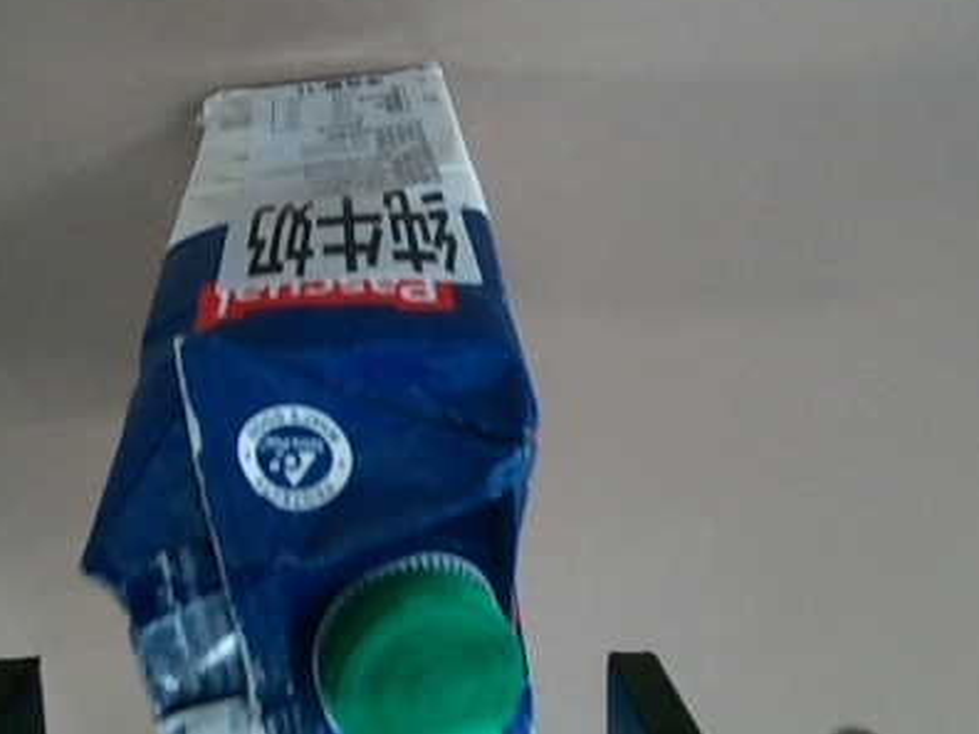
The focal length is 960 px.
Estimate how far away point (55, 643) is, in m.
0.414
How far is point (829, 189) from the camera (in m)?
0.337
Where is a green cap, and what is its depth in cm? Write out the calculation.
Pixel: (419, 651)
Edges: (336, 730), (510, 626)
Apparent size = sqrt((510 - 336)**2 + (730 - 626)**2) = 203 px
Physical size ~ 3.0 cm
Depth = focal length * physical size / apparent size = 960 * 3.0 / 203 = 14.2 cm
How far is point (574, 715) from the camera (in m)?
0.464
